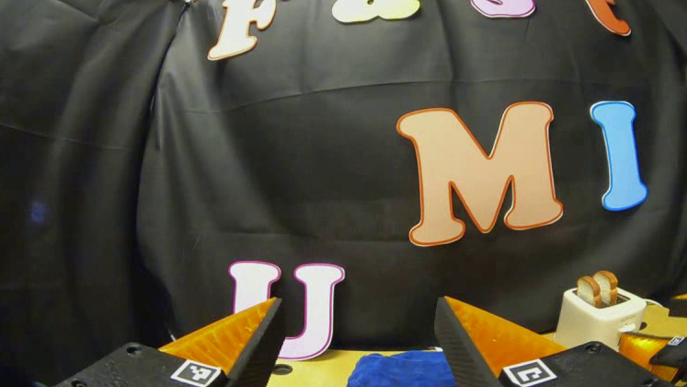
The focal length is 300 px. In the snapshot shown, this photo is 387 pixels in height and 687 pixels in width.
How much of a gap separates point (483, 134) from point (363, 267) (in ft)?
1.325

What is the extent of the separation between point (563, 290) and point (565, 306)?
93 mm

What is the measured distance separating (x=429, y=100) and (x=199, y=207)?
62.9 centimetres

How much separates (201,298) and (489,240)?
731 mm

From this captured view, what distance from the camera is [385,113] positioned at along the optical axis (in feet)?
1.948

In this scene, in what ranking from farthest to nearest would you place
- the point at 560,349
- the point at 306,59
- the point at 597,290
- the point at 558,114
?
the point at 306,59 → the point at 558,114 → the point at 597,290 → the point at 560,349

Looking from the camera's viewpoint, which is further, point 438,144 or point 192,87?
point 192,87

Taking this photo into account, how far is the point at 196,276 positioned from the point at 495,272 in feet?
2.394

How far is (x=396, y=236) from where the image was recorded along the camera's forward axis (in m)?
0.586

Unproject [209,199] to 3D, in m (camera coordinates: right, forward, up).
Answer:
(-0.341, 0.693, -0.022)

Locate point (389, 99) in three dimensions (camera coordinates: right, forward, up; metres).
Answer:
(0.097, 0.595, 0.227)

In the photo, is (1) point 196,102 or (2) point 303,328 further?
(1) point 196,102

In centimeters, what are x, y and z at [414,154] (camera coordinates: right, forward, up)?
(14.3, 57.5, 8.9)

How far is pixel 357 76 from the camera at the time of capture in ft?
2.041

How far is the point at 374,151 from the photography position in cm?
59.4

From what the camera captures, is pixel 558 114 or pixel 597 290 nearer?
pixel 597 290

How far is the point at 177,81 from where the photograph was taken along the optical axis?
2.474ft

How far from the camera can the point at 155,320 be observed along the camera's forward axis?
713 millimetres

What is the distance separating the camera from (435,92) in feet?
1.882

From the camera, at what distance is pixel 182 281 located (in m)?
0.700

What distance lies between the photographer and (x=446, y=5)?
22.97 inches

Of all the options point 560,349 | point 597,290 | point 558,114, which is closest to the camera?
point 560,349

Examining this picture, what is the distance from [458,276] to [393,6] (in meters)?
0.782
